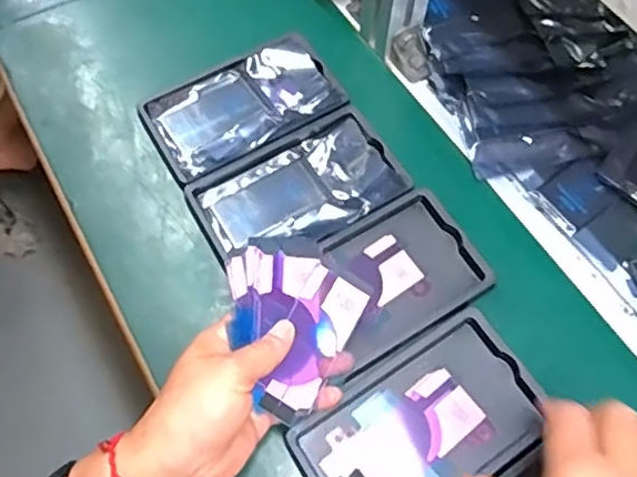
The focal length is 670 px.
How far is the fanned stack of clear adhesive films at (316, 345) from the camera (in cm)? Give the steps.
Opposite edges: (291, 238), (291, 423)
Physical span ≈ 12.0 cm
Apparent span = 423 - 238 = 185 px
Distance from the camera = focal length · physical span / apparent span = 670 · 12.0 / 185 = 43.5 cm
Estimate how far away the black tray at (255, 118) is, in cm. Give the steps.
Opposite edges: (157, 149), (323, 65)
Physical span ≈ 15.9 cm
Apparent span = √((323 - 157)² + (149 - 65)²) = 186 px
Distance from the camera = focal length · physical span / apparent span = 670 · 15.9 / 186 = 57.3 cm
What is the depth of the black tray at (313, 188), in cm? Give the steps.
Opposite edges: (209, 239), (385, 150)
Physical span ≈ 15.6 cm
Apparent span = √((385 - 209)² + (239 - 150)²) = 197 px
Distance from the camera = focal length · physical span / apparent span = 670 · 15.6 / 197 = 53.1 cm
